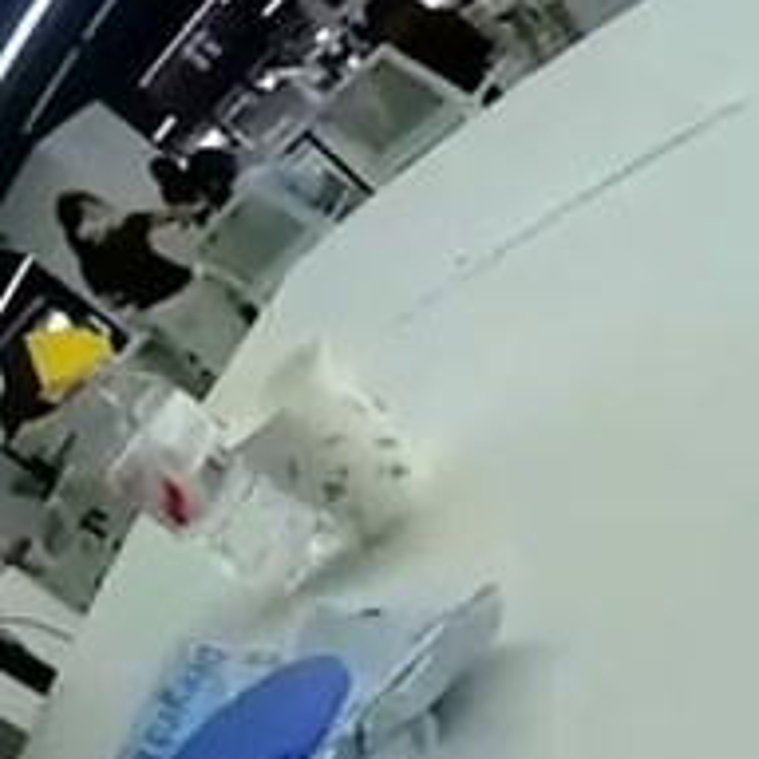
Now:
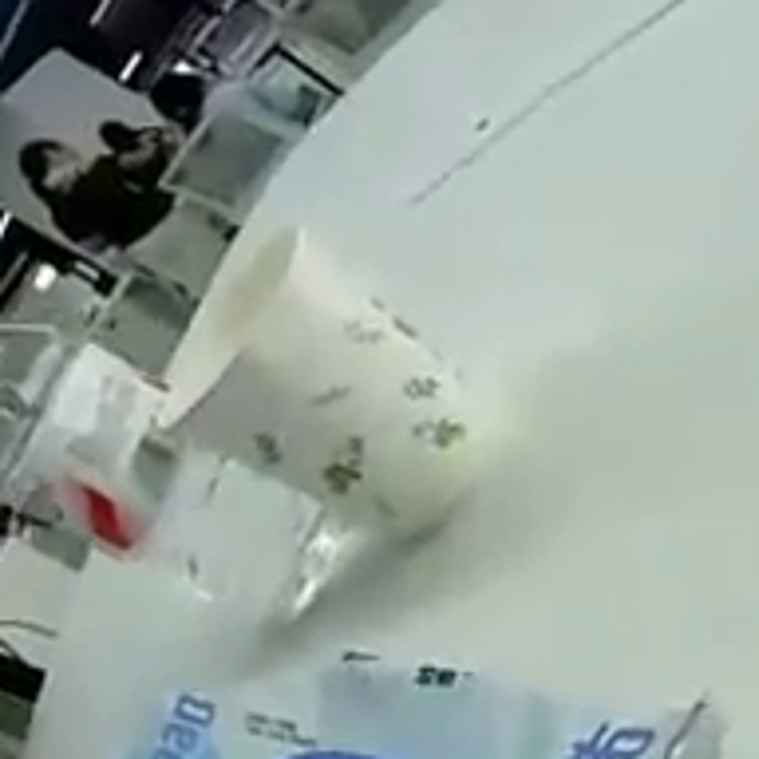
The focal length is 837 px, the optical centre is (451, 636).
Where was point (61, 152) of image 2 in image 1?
[97, 204]
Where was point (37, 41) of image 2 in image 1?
[81, 93]
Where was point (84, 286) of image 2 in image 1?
[96, 339]
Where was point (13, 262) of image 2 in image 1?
[28, 306]
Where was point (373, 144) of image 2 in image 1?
[376, 266]
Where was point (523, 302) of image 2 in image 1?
[462, 397]
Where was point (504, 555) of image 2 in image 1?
[424, 544]
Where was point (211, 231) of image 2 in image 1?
[228, 305]
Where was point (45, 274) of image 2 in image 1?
[58, 322]
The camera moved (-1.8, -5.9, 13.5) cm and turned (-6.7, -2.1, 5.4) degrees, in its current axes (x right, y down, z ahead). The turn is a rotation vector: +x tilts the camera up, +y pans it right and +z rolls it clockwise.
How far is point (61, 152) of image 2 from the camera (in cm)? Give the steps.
In image 1: (97, 204)
Lens distortion: too large to triangulate
Depth by eye ≈ 290.5 cm
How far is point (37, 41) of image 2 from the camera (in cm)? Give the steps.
In image 1: (81, 93)
Lens distortion: too large to triangulate
Depth by eye ≈ 374.9 cm
